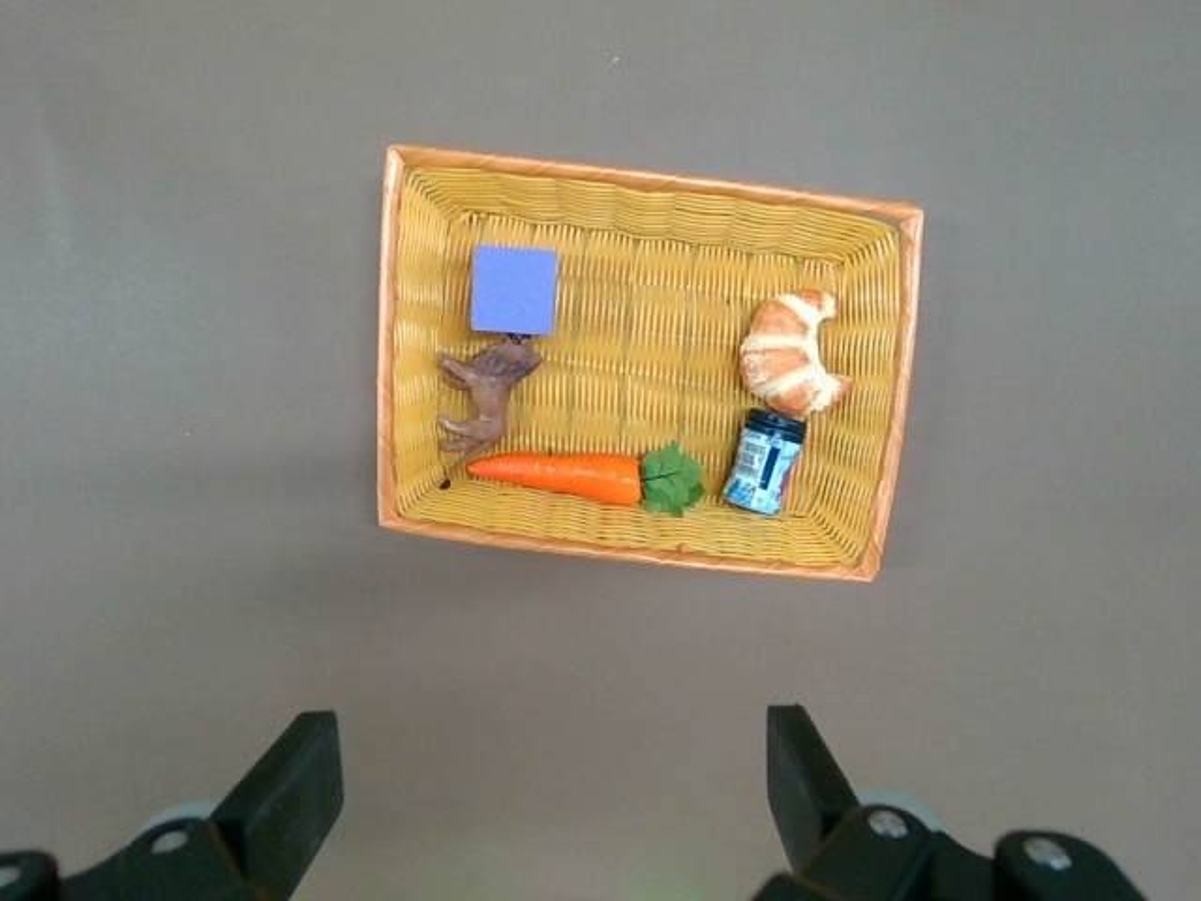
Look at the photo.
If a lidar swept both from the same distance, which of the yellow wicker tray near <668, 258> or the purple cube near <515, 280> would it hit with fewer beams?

the purple cube

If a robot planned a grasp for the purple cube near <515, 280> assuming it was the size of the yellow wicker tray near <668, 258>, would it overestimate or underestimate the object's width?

overestimate

